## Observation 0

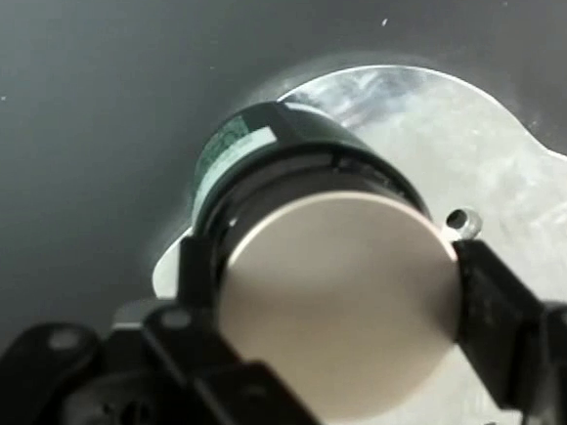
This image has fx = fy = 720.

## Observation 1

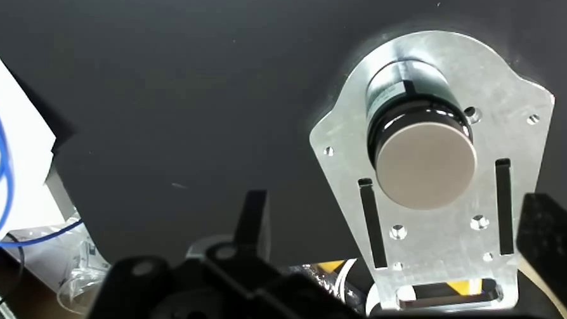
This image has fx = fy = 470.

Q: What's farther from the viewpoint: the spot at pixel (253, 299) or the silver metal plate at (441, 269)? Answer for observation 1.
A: silver metal plate at (441, 269)
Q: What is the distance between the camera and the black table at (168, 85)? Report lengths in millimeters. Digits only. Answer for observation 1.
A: 404
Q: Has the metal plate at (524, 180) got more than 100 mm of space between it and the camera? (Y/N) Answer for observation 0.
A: Y
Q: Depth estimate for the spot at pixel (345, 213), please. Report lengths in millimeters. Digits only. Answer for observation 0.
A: 153
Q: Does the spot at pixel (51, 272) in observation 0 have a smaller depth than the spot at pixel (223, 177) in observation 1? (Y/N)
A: Y
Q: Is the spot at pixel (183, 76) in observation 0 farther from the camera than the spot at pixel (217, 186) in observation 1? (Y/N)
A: N
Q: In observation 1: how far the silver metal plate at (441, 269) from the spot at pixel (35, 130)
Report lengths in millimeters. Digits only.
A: 395
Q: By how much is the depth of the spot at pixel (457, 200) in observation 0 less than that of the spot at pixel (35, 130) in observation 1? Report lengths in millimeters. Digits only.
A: 144
